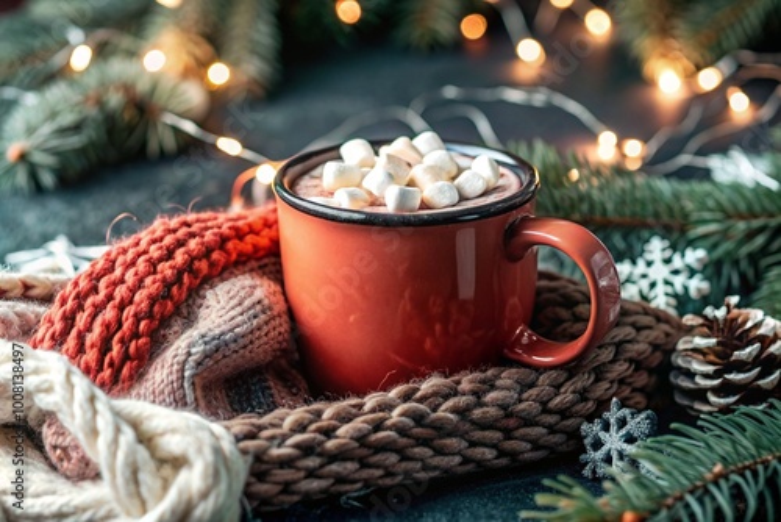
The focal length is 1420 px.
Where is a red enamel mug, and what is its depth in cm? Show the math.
Location: (427, 282)
Endpoints: (286, 285), (617, 282)
Span in pixels = √((617 - 286)² + (285 - 282)²) = 331 px
Real span ≈ 11.4 cm
Distance = focal length · real span / span in pixels = 1420 · 11.4 / 331 = 48.9 cm
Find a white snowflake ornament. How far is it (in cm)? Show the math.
Location: (664, 275)
Endpoints: (619, 277), (700, 274)
Span in pixels = √((700 - 619)² + (277 - 274)²) = 81 px
Real span ≈ 3.4 cm
Distance = focal length · real span / span in pixels = 1420 · 3.4 / 81 = 59.6 cm
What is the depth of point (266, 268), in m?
0.527
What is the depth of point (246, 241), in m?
0.521
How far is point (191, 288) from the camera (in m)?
0.500
